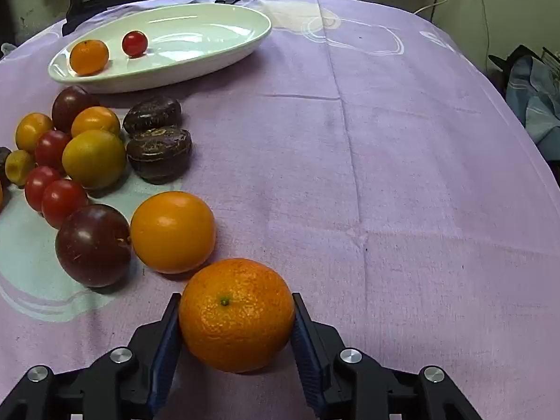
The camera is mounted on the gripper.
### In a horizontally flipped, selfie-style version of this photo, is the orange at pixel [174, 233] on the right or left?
right

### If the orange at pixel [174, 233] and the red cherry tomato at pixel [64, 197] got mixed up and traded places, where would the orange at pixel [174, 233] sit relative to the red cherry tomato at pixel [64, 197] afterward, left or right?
left

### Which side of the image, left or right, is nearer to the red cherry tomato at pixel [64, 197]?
left

